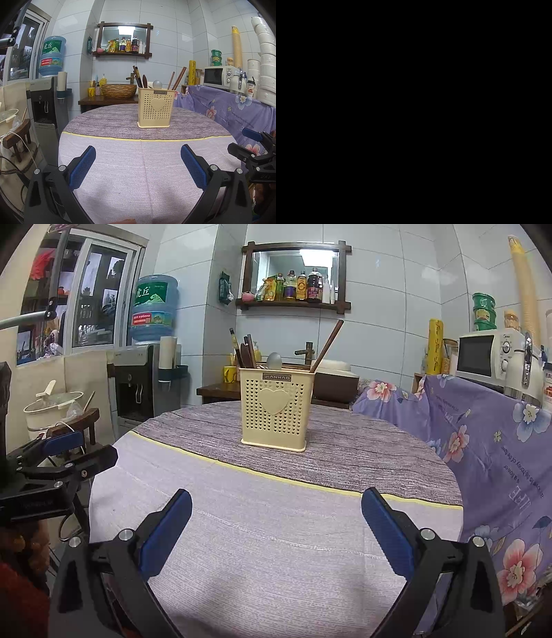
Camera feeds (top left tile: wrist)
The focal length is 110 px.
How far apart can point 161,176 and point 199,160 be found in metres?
0.14

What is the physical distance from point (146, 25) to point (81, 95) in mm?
1287

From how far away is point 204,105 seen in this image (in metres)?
0.94

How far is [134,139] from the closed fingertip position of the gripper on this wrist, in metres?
0.21

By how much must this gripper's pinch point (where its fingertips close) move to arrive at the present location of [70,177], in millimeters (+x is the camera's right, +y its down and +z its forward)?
(-49, 10, -75)

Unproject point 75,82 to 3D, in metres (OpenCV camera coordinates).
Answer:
(-0.634, -0.337, 0.899)

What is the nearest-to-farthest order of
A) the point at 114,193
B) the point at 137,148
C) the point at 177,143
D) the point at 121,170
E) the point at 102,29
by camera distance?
the point at 114,193 < the point at 121,170 < the point at 137,148 < the point at 177,143 < the point at 102,29

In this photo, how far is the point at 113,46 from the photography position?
1.10 m

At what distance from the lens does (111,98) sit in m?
1.02

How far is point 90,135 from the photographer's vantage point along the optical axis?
1.088 feet

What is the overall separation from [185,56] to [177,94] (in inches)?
32.97

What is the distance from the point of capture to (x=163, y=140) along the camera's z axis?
33.9 cm

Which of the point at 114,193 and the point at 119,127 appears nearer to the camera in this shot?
the point at 114,193

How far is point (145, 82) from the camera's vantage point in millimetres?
361

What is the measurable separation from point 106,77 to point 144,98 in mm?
1114

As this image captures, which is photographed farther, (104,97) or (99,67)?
(99,67)

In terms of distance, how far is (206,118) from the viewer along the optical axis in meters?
0.58

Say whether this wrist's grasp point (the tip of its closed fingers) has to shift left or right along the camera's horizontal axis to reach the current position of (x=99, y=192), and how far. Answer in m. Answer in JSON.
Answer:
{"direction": "left", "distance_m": 0.068}

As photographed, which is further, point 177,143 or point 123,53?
point 123,53

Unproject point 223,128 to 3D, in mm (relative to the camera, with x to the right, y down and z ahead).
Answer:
(459, 67, 430)

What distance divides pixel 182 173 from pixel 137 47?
136.4 centimetres

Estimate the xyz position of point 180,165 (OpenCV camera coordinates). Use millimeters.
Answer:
(101, 119, 216)

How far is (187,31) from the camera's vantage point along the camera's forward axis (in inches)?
46.66

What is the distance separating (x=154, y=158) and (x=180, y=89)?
1.47 metres

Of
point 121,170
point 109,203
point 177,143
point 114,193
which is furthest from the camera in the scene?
point 177,143

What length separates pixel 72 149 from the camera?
243mm

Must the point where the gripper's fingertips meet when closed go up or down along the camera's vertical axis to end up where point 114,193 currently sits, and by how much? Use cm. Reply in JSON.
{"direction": "down", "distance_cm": 10.0}
